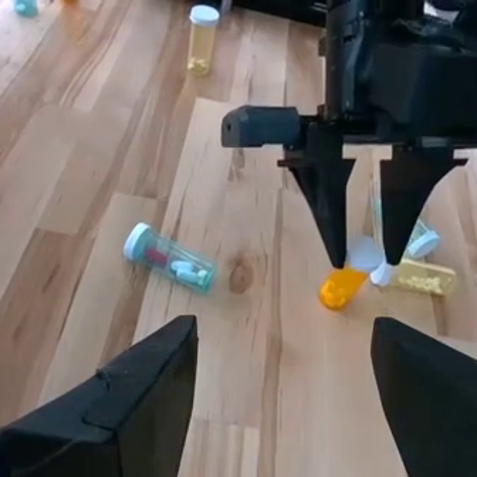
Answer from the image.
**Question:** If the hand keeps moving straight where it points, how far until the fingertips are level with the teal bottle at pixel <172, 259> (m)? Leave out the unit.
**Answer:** 0.217

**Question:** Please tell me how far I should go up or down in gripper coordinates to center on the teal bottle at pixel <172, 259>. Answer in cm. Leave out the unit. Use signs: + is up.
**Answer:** -5.8

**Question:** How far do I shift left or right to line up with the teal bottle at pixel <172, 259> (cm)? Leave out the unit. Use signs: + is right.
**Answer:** -6.8

